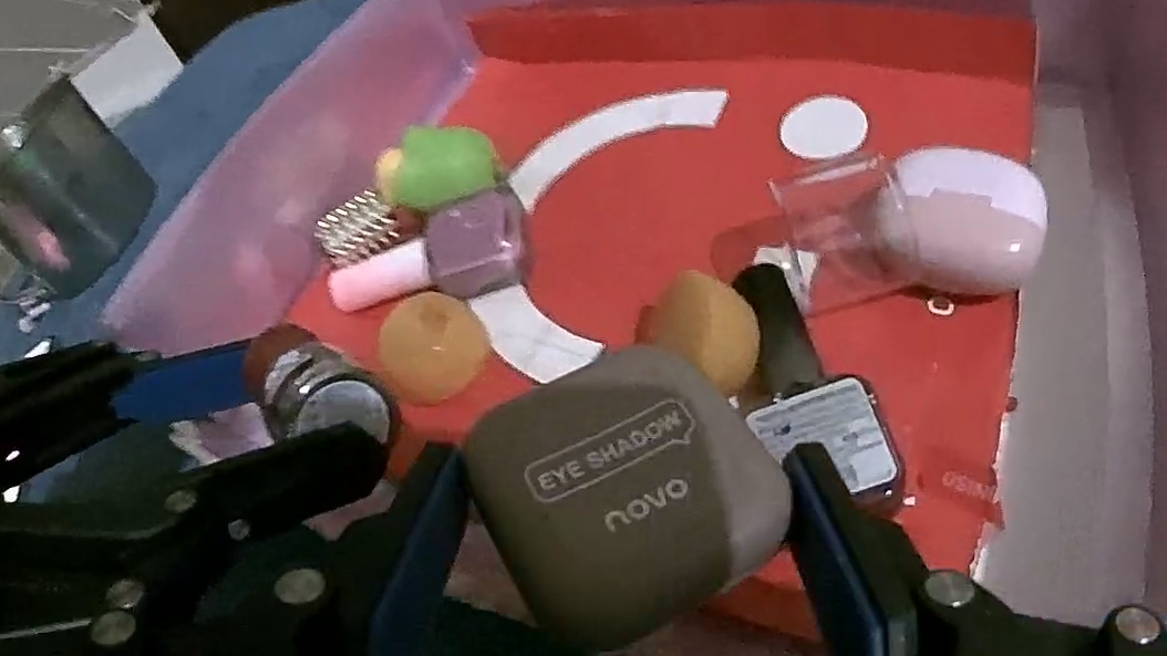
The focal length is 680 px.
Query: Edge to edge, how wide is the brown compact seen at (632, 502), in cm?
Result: 4.7cm or so.
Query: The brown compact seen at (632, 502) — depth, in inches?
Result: 4.1in from the camera.
